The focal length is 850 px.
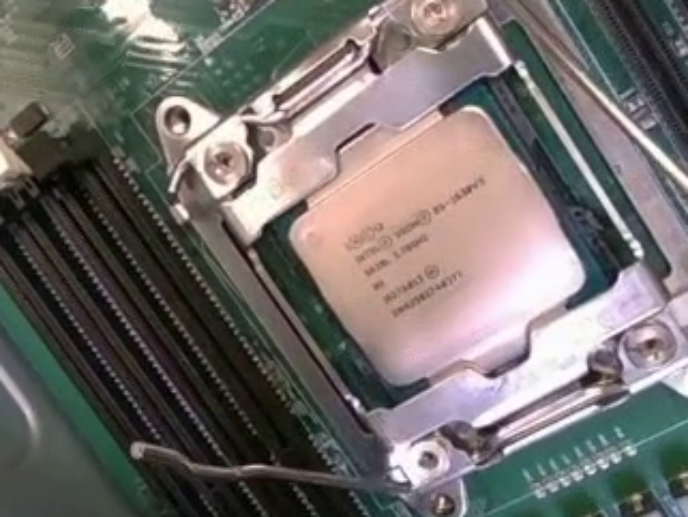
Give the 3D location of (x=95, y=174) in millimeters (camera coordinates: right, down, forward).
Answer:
(-50, -17, 166)

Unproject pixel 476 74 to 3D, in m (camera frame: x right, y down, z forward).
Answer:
(0.022, -0.031, 0.147)

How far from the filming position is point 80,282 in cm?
17.3

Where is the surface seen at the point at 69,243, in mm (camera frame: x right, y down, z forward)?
(-58, -3, 174)

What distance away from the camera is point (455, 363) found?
0.160 metres

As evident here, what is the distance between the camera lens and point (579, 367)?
15.8 cm

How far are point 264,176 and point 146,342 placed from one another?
0.045 meters

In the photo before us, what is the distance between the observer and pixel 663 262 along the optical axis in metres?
0.155

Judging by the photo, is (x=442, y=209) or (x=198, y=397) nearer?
(x=442, y=209)

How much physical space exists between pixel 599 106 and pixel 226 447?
3.93 inches

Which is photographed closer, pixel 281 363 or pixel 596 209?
pixel 596 209

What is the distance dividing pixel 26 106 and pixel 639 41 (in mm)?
116

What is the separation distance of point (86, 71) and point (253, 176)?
0.133 ft

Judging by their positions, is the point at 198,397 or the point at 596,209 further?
the point at 198,397

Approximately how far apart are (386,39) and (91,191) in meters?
0.065

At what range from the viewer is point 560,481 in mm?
170

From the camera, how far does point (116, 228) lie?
17.1 cm

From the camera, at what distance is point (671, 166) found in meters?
0.150

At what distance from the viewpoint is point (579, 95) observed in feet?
0.490

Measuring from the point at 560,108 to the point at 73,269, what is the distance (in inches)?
3.94

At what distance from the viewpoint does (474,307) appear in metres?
0.156
